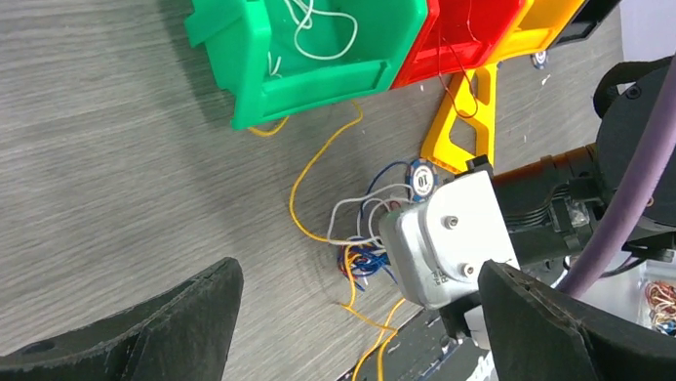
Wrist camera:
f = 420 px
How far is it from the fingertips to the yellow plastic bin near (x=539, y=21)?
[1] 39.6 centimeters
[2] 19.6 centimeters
1
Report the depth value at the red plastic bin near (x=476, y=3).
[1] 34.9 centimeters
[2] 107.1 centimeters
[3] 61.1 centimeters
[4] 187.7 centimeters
1
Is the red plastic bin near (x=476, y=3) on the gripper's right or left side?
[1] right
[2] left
1
